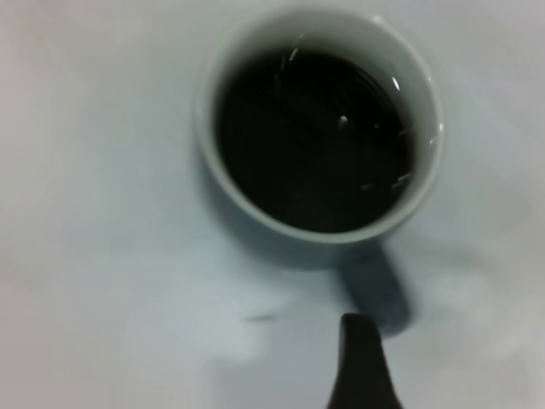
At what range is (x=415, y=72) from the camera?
272mm

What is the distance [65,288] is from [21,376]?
45 mm

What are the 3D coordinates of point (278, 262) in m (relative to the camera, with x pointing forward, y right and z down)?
(0.261, 0.005, 0.027)

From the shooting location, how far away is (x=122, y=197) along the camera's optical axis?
0.26 m

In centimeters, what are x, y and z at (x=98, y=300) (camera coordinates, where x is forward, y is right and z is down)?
(25.4, -8.3, 4.5)

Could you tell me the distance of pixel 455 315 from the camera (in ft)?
0.84

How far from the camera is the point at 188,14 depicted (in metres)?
0.28

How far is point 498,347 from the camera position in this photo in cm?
25.6

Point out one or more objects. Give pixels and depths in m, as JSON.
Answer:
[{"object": "coffee", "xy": [311, 141], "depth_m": 0.271}, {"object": "cup", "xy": [423, 183], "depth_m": 0.266}]

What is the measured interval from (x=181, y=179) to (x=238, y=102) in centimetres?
5.1

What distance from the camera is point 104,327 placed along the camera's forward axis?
0.25 metres

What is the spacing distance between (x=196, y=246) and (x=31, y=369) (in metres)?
0.10

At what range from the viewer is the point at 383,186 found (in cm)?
27.0

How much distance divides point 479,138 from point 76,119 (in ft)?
0.68

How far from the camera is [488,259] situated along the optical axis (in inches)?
10.29
